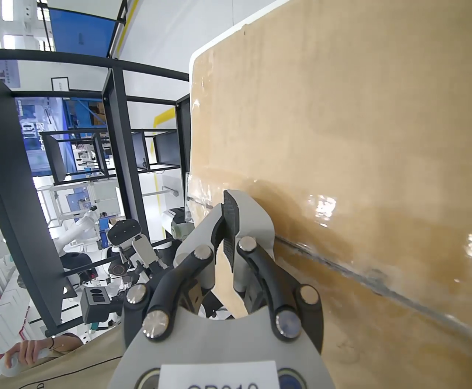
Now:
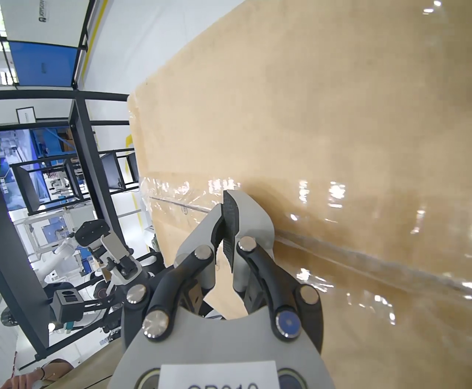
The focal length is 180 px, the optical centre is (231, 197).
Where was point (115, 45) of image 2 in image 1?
[153, 20]
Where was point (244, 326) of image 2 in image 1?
on the gripper
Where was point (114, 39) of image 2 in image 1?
[154, 14]
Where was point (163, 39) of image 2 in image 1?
[205, 16]
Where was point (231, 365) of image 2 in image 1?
on the gripper
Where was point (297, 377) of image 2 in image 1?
on the gripper
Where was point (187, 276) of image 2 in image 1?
on the gripper
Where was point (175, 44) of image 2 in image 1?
[218, 22]
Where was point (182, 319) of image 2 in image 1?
on the gripper
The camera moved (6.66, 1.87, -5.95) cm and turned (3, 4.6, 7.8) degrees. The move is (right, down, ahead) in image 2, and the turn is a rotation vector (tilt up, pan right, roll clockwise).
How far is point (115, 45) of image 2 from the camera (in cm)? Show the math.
In image 1: (153, 20)
Lens distortion: too large to triangulate
Depth by eye ≈ 174.0 cm
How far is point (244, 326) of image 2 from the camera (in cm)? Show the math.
In image 1: it moves with the camera, so can't triangulate
Depth by eye ≈ 6.1 cm
